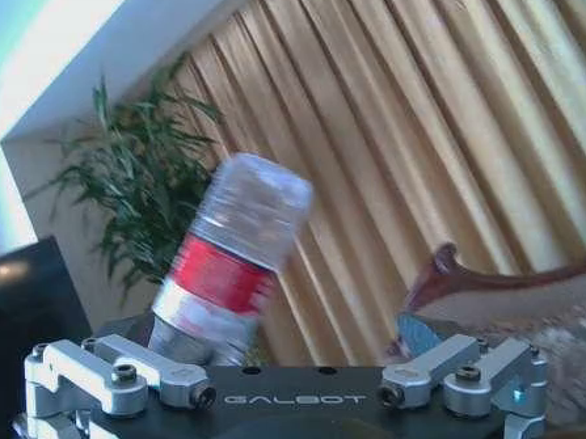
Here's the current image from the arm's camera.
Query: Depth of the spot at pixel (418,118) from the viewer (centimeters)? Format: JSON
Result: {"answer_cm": 225.9}
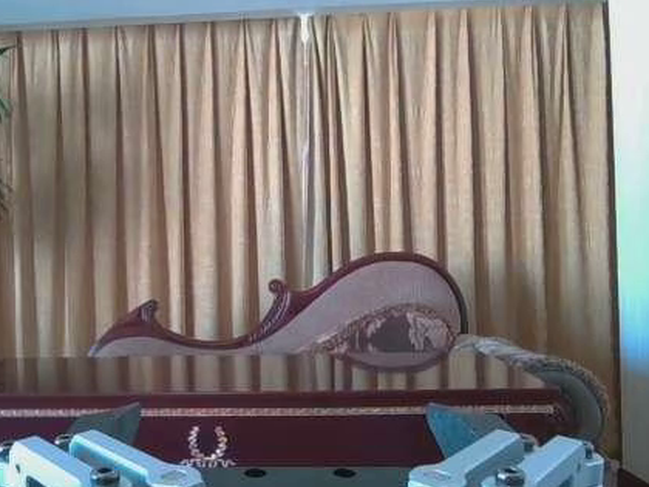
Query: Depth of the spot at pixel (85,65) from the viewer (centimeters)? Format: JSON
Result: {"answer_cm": 318.8}
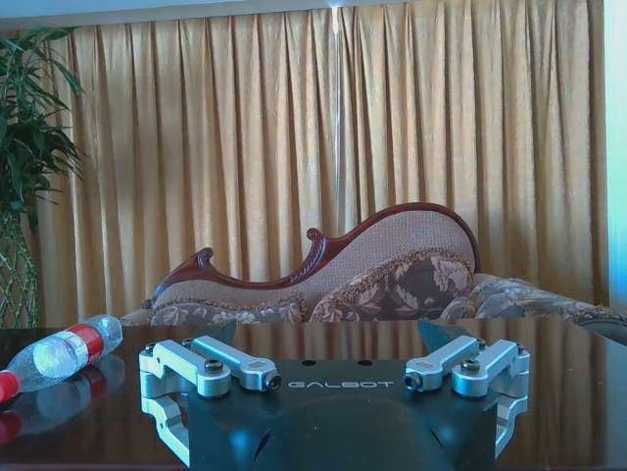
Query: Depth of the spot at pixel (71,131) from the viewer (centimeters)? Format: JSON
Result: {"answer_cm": 251.8}
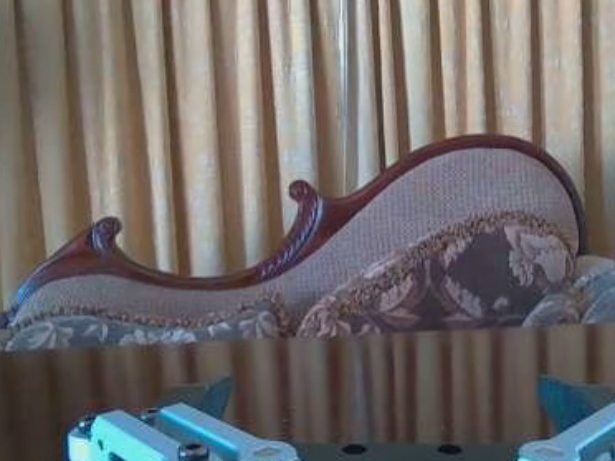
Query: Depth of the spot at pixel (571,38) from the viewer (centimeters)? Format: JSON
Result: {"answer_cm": 231.0}
